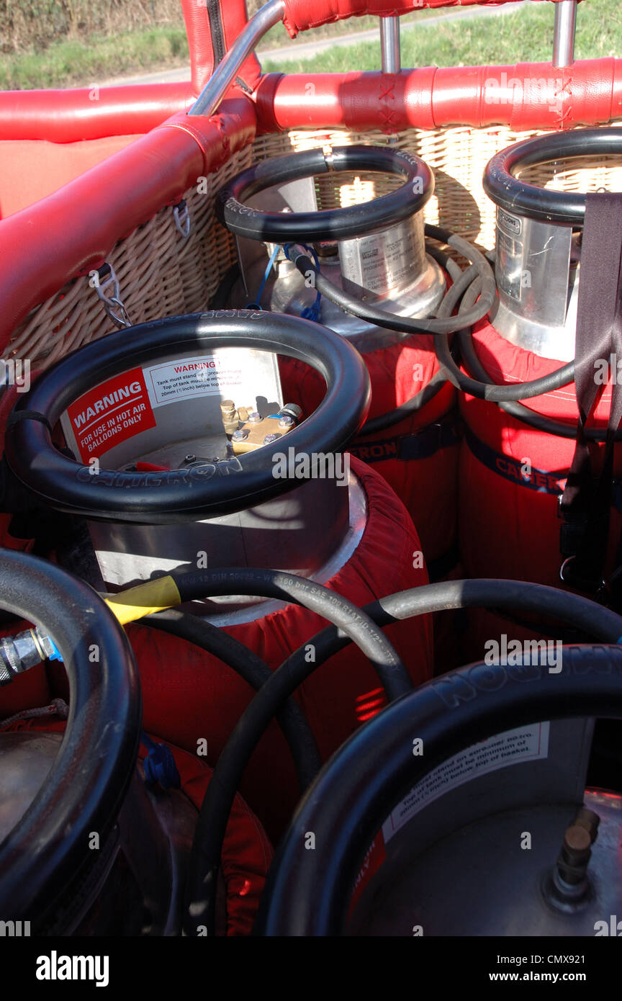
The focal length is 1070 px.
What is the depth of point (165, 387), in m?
1.141
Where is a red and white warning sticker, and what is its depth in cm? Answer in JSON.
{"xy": [163, 389], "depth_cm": 114.2}
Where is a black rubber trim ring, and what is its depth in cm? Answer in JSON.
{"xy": [328, 216], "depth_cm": 135.4}
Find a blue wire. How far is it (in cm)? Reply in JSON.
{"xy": [318, 295], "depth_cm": 146.8}
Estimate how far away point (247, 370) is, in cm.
113.6
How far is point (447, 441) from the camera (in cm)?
153.4
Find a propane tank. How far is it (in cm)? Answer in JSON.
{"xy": [373, 281], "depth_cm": 143.5}
